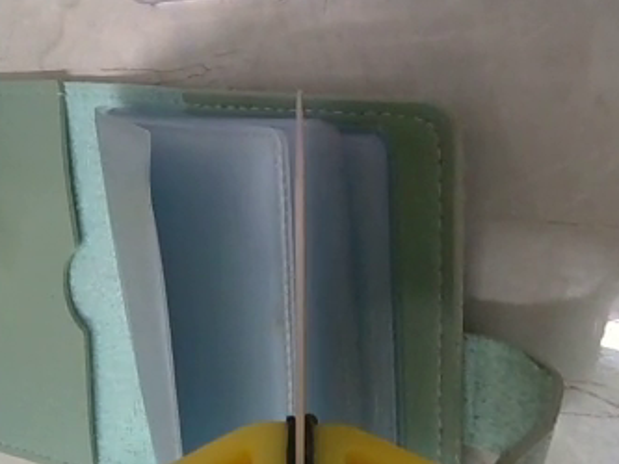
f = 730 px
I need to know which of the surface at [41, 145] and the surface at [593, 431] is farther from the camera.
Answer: surface at [41, 145]
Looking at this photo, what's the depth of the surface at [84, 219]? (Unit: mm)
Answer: 182
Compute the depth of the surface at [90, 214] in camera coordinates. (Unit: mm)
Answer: 181
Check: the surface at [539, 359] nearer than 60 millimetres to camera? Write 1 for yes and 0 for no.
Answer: 0
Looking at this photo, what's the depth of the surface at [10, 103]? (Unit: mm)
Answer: 184
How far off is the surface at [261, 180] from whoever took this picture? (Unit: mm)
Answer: 119
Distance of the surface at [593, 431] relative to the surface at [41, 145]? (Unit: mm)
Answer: 141
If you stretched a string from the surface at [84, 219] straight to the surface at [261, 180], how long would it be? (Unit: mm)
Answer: 80
